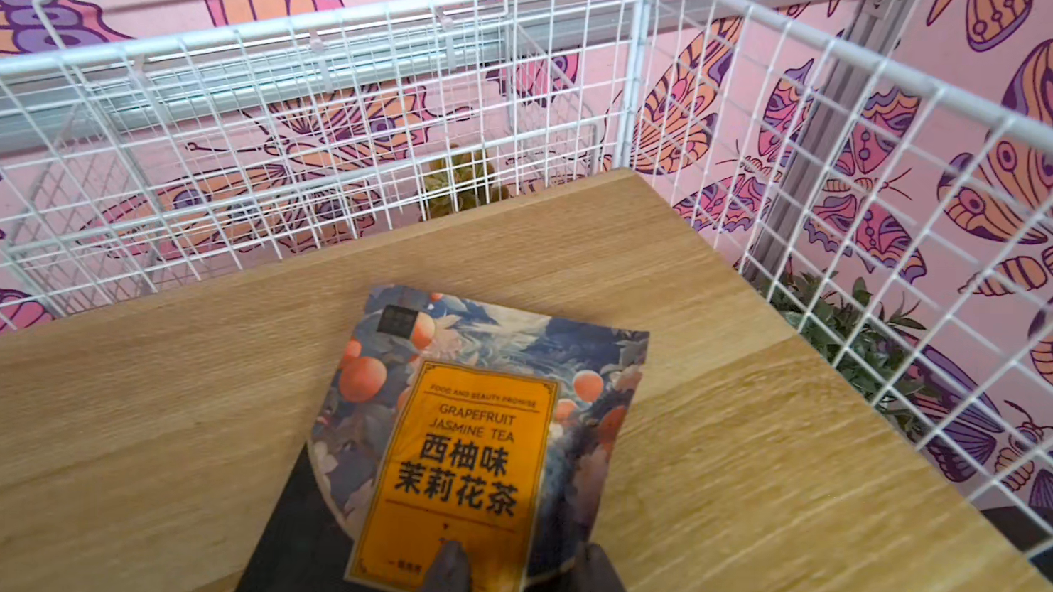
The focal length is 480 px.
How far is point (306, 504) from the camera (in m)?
0.103
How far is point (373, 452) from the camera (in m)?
0.107
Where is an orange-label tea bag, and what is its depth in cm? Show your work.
Position in the image: (459, 475)
Edge pixels: (379, 474), (535, 502)
Apparent span = √((535 - 379)² + (502 - 474)²) = 158 px
True span ≈ 3.4 cm
Depth = focal length · true span / apparent span = 480 · 3.4 / 158 = 10.3 cm
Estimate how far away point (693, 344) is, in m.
0.137
